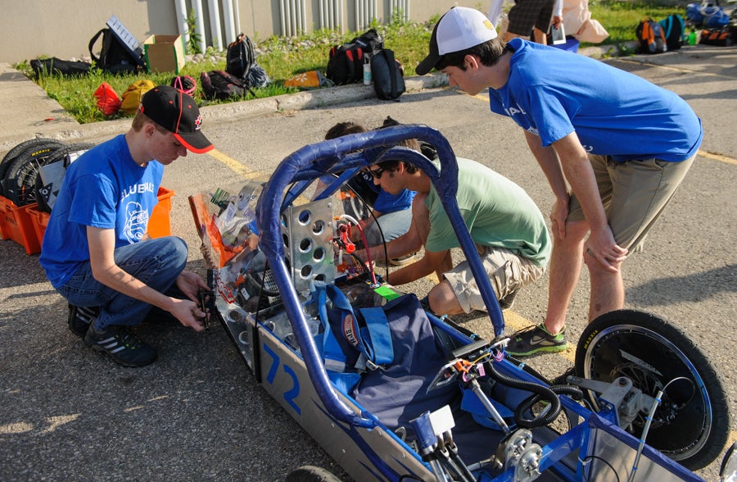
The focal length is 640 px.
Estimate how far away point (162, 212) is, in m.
4.12
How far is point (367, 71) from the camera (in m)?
8.05
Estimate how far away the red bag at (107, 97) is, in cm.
679.7
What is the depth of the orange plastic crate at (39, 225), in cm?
413.7
